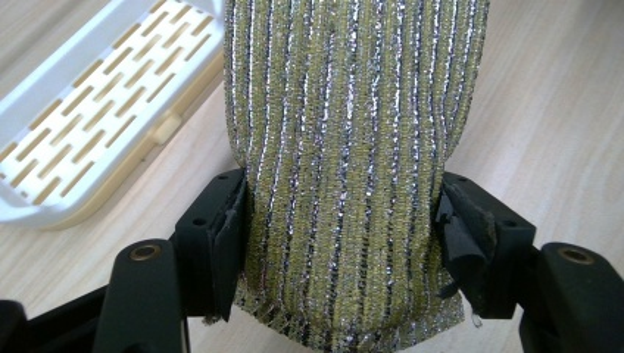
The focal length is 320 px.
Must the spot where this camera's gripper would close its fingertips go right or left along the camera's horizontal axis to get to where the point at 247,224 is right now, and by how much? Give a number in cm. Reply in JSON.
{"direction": "left", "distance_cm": 2.7}

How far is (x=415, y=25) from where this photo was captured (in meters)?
0.075

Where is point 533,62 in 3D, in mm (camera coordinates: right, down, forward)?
(129, -67, 184)

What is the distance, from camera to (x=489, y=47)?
18.9 centimetres

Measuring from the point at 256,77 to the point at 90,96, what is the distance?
148mm

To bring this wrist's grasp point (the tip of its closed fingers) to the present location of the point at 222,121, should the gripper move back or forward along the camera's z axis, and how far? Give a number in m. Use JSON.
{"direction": "forward", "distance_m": 0.068}

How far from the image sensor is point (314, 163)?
0.080m

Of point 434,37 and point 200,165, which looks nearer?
point 434,37

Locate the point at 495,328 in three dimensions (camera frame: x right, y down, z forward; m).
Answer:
(0.081, 0.067, 0.140)

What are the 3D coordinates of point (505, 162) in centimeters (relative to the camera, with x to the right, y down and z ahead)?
(10.0, -0.7, 16.5)

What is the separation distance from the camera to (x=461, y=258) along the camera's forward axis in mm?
70

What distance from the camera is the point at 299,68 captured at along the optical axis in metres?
0.079

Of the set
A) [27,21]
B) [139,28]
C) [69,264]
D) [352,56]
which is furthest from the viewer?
[27,21]

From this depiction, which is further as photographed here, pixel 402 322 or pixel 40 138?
pixel 40 138

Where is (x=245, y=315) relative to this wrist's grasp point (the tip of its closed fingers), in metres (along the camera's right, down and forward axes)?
(-0.041, 0.057, 0.035)

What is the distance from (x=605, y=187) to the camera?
159mm

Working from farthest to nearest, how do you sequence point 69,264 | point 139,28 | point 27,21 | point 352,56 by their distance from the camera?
point 27,21
point 139,28
point 69,264
point 352,56

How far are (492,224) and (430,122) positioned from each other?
2.8cm

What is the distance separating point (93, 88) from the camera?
18.1cm

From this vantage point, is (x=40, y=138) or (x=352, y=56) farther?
(x=40, y=138)

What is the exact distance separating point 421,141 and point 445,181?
16 mm

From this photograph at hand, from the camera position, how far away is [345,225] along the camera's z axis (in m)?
0.079

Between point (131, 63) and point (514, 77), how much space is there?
0.221m

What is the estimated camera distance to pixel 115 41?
0.627 ft

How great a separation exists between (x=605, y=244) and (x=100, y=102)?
269mm

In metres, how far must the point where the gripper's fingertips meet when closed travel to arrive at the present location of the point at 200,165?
0.094
